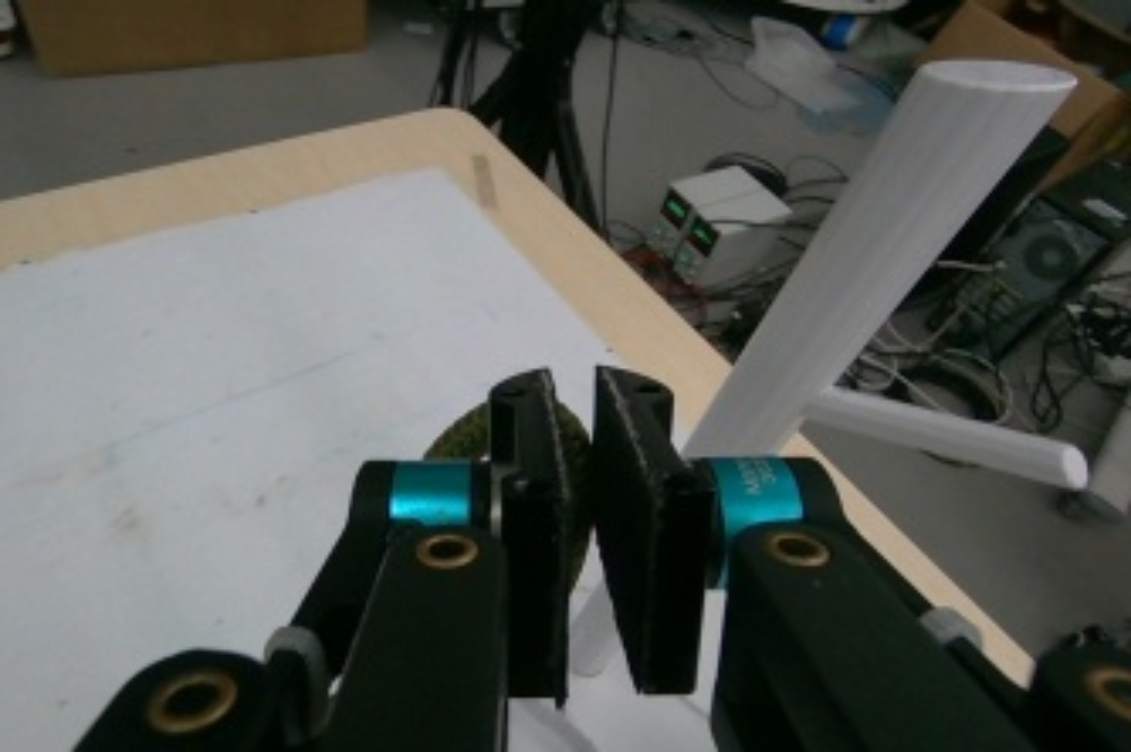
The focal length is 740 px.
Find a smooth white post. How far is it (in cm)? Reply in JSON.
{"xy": [973, 110], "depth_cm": 10.9}
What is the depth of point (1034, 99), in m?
0.107
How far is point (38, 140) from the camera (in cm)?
150.9
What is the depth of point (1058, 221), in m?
1.295
